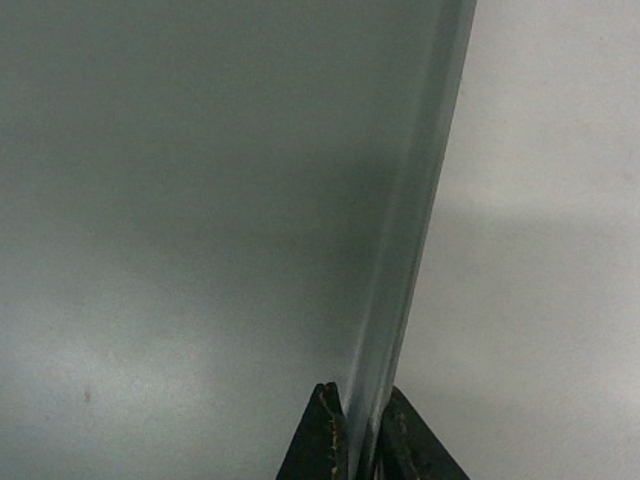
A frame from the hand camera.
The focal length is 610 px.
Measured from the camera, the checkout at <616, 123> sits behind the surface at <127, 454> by 56 mm.
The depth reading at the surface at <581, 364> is 155 mm.
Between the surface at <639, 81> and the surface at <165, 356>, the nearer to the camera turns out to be the surface at <165, 356>.
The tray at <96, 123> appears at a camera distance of 137 mm.
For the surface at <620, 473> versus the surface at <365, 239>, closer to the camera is the surface at <365, 239>.
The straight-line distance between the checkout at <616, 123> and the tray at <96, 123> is 135 mm.
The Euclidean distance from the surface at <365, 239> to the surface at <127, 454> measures 62 mm.
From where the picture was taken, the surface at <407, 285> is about 118 mm away.
